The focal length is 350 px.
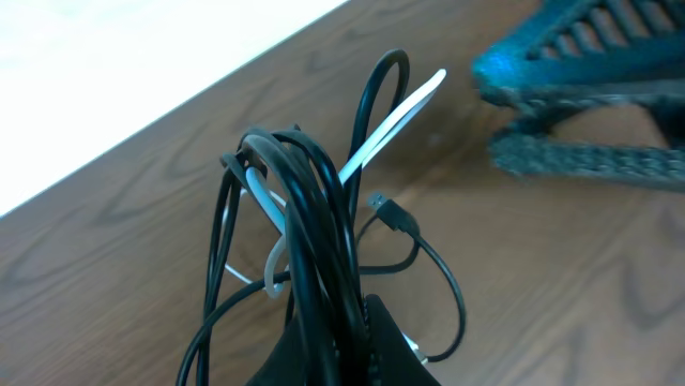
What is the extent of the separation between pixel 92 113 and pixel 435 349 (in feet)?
1.558

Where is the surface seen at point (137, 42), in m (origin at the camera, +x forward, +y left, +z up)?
(0.416, 0.251, 0.183)

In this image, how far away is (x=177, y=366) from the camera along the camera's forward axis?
312 mm

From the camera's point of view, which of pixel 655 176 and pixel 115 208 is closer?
pixel 655 176

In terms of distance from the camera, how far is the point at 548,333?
0.964 ft

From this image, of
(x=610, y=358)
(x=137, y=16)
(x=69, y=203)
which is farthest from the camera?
(x=69, y=203)

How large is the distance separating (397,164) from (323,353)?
350 millimetres

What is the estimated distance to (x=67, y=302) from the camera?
1.166ft

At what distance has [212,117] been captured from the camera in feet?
1.569

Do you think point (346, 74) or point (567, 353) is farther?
point (346, 74)

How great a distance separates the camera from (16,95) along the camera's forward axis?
369mm

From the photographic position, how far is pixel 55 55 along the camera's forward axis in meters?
0.371

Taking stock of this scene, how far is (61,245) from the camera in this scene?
394 mm

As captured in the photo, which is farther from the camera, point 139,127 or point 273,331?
point 139,127

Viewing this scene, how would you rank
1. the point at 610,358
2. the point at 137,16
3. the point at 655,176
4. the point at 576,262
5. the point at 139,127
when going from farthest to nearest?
the point at 139,127 > the point at 137,16 > the point at 576,262 > the point at 610,358 > the point at 655,176

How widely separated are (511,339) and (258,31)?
1.658 feet

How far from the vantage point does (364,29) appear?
547 millimetres

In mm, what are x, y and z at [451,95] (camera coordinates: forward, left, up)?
(451, -138, 127)

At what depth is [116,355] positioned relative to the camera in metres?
0.323

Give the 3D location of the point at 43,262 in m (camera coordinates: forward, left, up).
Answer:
(0.385, 0.338, -0.077)

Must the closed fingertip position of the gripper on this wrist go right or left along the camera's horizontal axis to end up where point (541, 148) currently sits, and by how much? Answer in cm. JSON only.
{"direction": "right", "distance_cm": 7.5}

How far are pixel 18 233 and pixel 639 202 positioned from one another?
0.690m

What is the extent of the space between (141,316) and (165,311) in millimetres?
24

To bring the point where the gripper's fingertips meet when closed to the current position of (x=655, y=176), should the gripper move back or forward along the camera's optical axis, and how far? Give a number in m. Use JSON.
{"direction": "forward", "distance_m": 0.018}

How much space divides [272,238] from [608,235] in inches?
13.17

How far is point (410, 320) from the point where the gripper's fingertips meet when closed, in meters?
0.238

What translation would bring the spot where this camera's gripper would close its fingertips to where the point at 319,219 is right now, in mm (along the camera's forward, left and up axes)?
(-19, 5, 28)
